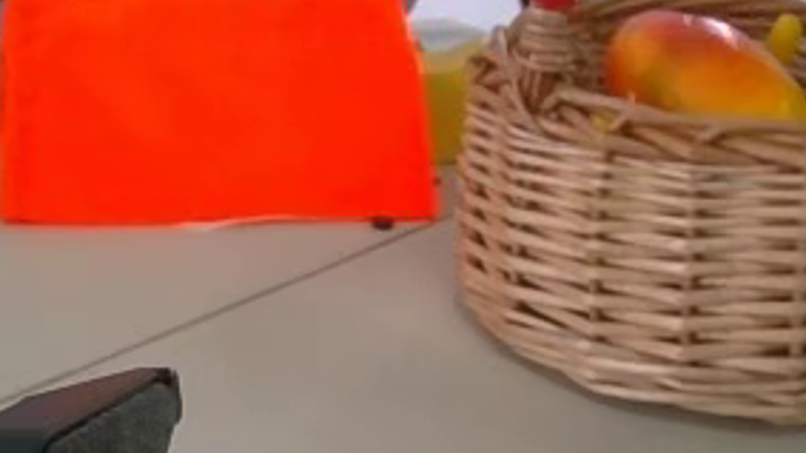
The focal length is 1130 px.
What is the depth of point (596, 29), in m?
0.464
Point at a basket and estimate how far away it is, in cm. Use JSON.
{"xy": [759, 269], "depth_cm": 34.7}
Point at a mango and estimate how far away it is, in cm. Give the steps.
Position in the image: (696, 66)
Edges: (607, 50), (795, 81)
Span in pixels = √((795 - 607)² + (81 - 50)²) = 191 px
Physical span ≈ 7.1 cm
Depth = focal length · physical span / span in pixels = 1130 · 7.1 / 191 = 42.0 cm
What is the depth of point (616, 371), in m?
0.373
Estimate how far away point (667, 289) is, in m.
0.358
